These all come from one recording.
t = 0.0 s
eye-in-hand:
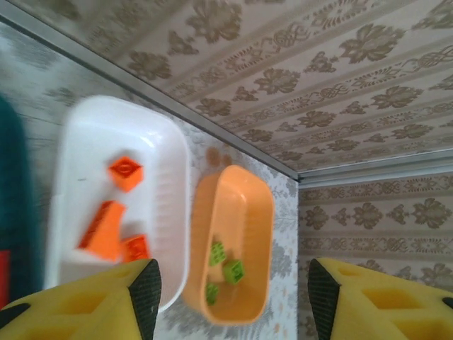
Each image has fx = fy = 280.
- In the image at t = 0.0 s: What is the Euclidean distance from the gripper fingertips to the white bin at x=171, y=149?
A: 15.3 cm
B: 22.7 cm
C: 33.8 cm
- C
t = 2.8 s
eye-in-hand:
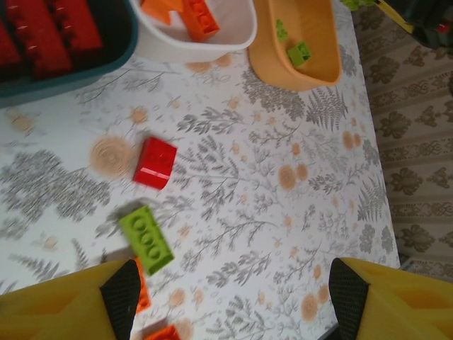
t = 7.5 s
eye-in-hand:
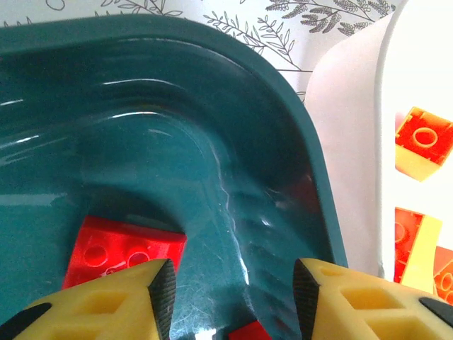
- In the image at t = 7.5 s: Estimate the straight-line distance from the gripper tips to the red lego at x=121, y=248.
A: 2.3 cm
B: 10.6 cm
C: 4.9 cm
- C
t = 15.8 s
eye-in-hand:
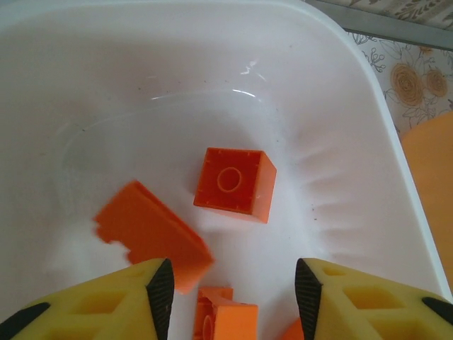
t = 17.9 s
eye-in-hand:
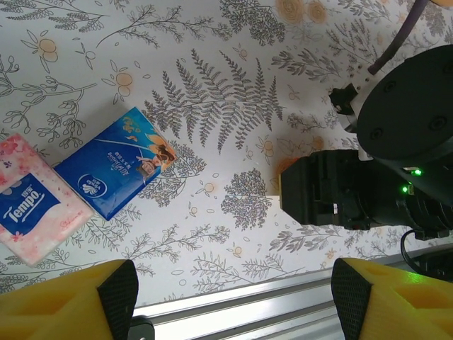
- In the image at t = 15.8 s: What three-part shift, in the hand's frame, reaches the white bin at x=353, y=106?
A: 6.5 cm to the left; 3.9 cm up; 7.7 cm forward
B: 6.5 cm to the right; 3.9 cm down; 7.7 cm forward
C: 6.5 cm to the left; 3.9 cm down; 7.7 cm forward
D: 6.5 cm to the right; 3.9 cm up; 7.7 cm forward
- D
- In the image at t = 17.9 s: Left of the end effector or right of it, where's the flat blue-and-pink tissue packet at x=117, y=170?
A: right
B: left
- B
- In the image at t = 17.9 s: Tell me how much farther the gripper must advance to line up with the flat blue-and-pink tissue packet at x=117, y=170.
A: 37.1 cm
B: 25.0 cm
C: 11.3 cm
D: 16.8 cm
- C
